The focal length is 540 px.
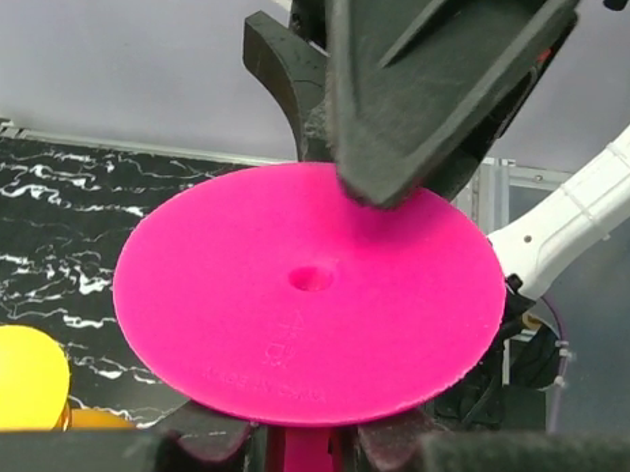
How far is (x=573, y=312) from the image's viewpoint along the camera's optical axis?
0.621 m

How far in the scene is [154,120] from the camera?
819 millimetres

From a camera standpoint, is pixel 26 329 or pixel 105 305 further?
pixel 105 305

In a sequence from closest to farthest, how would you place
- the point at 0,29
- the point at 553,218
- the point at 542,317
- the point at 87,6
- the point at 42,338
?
the point at 42,338 → the point at 553,218 → the point at 542,317 → the point at 87,6 → the point at 0,29

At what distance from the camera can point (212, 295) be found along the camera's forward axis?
9.7cm

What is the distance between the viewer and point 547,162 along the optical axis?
754 millimetres

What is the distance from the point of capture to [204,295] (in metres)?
0.096

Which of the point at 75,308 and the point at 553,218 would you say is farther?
the point at 75,308

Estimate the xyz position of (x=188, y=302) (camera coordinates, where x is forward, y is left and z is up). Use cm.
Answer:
(9.5, 2.3, -1.2)

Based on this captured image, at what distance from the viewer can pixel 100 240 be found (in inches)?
28.00

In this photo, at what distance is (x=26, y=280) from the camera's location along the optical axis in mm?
674

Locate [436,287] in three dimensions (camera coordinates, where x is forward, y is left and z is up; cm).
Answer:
(9.8, -2.2, -1.0)

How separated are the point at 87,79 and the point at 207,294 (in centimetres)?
79.2

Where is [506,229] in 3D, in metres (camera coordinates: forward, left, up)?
(0.491, -0.177, 0.006)

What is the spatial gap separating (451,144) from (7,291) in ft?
2.289

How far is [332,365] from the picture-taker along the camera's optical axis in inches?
3.38

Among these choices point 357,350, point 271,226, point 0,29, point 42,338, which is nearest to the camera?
point 357,350

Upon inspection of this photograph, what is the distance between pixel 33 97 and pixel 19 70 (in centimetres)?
5.2

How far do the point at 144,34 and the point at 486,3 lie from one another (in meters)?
0.650

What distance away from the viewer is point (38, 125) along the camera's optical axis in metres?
0.897

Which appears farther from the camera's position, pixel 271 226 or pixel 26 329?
pixel 26 329

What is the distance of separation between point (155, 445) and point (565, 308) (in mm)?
671
